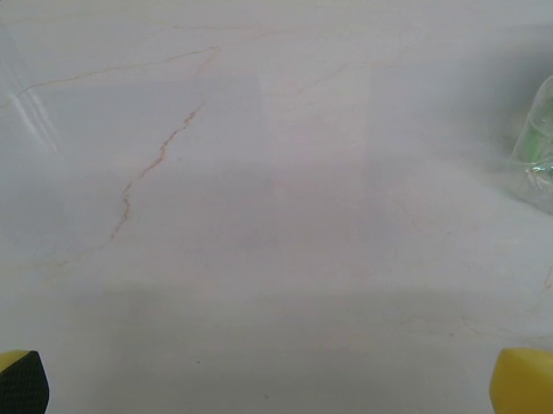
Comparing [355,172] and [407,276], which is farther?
[355,172]

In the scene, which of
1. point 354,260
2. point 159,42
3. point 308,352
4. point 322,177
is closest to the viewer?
point 308,352

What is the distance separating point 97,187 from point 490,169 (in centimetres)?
19.0

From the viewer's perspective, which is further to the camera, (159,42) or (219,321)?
(159,42)

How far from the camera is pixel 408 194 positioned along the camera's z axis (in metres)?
0.203

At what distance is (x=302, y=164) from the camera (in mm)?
221

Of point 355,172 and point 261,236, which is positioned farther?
point 355,172

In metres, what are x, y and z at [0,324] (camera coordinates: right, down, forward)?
(-0.112, 0.048, 0.177)

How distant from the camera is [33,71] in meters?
0.301

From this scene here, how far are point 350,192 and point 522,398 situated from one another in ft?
0.429

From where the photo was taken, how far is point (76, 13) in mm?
352

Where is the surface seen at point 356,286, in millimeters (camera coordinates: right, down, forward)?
(31, 31, 176)

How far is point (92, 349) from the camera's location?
167 mm

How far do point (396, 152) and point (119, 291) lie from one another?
14.3 cm

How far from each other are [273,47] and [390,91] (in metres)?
0.087

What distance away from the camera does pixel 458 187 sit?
0.204 m

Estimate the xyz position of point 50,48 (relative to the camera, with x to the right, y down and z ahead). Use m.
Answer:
(-0.165, -0.116, 0.320)

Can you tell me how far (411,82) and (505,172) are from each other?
7.8 cm

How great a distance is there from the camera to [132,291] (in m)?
0.182

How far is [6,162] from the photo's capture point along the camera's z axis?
0.793ft

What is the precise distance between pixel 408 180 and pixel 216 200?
0.295ft

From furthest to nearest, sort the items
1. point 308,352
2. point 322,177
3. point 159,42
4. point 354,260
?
point 159,42 > point 322,177 > point 354,260 > point 308,352

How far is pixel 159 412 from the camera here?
15.1cm
